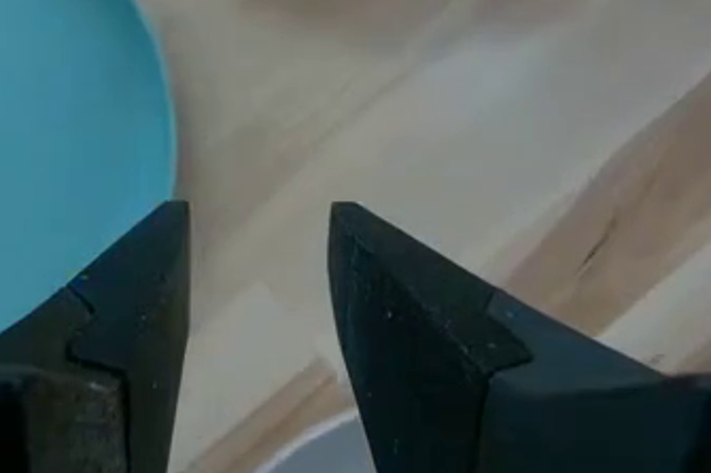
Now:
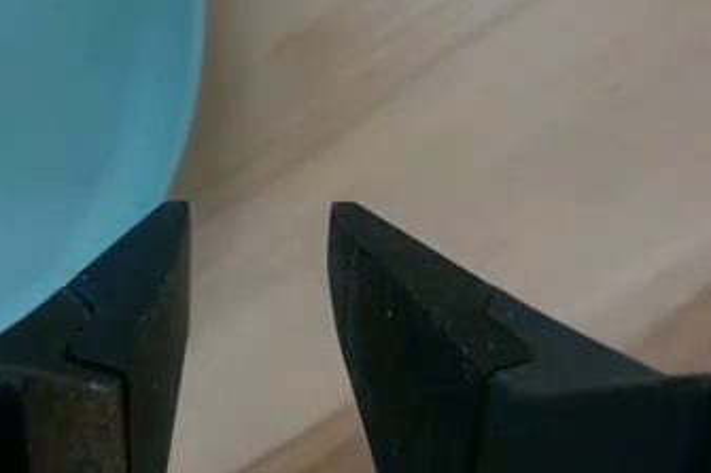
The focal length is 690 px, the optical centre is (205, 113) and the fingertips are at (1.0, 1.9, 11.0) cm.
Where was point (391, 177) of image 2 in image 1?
[301, 222]
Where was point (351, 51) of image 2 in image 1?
[270, 140]
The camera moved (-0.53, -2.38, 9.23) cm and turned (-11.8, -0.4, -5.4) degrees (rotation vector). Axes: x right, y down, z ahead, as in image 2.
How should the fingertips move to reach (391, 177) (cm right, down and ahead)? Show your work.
Same point in image 1: (301, 222)
Lens distortion: small
Without the rotation = (301, 222) rotated by (11.8, 0.4, 5.4) degrees = (301, 88)
Disparity in x = 301 − 391 = -90 px
Pixels from centre = 301 − 205 = 96 px
Depth = (focal length × move right − pixels from centre × move ahead) ÷ disparity = (690 × (-0.53) − 96 × 9.23) ÷ (-90) = (-365.7 − 886.08) ÷ (-90) = -1251.78 ÷ (-90) = 13.9 cm
Right of the camera = (x − centre x) × depth ÷ focal length = (391 − 205) × 13.9 ÷ 690 = 3.7 cm
Down from the camera = (y − centre y) × depth ÷ focal length = (177 − 113) × 13.9 ÷ 690 = 1.3 cm
From the fingertips = (right, down, depth) − fingertips = (3.7, 1.3, 13.9) − (1.0, 1.9, 11.0) = (2.7, -0.6, 2.9) cm
Between the fingers? no
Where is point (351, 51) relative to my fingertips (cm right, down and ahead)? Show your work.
Same point in image 1: (270, 140)
Lens distortion: small
Without the rotation = (270, 140) rotated by (11.8, 0.4, 5.4) degrees = (280, 3)
Disparity in x = 280 − 351 = -71 px
Pixels from centre = 280 − 205 = 75 px
Depth = (focal length × move right − pixels from centre × move ahead) ÷ disparity = (690 × (-0.53) − 75 × 9.23) ÷ (-71) = (-365.7 − 692.25) ÷ (-71) = -1057.95 ÷ (-71) = 14.9 cm
Right of the camera = (x − centre x) × depth ÷ focal length = (351 − 205) × 14.9 ÷ 690 = 3.2 cm
Down from the camera = (y − centre y) × depth ÷ focal length = (51 − 113) × 14.9 ÷ 690 = -1.3 cm
From the fingertips = (right, down, depth) − fingertips = (3.2, -1.3, 14.9) − (1.0, 1.9, 11.0) = (2.2, -3.2, 3.9) cm
Between the fingers? no
